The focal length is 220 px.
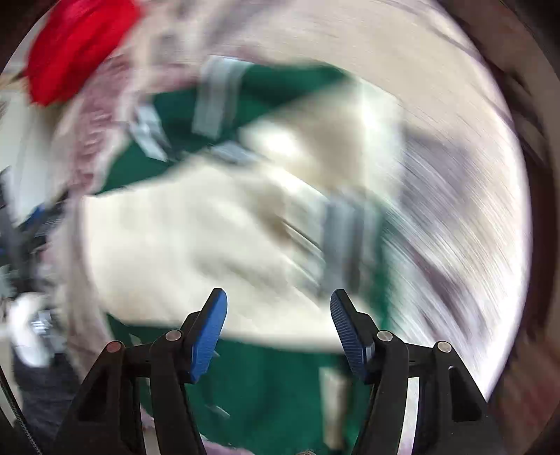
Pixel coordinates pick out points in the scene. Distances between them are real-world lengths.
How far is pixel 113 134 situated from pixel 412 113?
1.594ft

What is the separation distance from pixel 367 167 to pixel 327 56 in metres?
0.141

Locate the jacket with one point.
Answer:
(266, 378)

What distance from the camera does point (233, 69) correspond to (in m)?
0.209

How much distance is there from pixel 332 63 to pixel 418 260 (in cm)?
23.1

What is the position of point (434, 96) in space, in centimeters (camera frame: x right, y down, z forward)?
(19.0, -17.2, 16.3)

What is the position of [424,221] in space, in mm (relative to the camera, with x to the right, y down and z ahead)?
(149, -18, 180)

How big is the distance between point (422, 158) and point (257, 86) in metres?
0.198

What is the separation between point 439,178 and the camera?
0.172 meters

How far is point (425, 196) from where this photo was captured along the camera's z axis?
0.177 meters

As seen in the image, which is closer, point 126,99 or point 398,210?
point 398,210

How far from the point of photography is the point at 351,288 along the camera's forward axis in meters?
0.200

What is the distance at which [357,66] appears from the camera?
0.166 metres

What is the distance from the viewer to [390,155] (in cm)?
17.7

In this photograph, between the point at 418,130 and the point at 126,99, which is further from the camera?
the point at 126,99

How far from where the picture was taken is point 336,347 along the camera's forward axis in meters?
0.208

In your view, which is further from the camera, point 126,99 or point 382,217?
point 126,99

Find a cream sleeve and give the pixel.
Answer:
(182, 244)

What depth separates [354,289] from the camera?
0.654ft
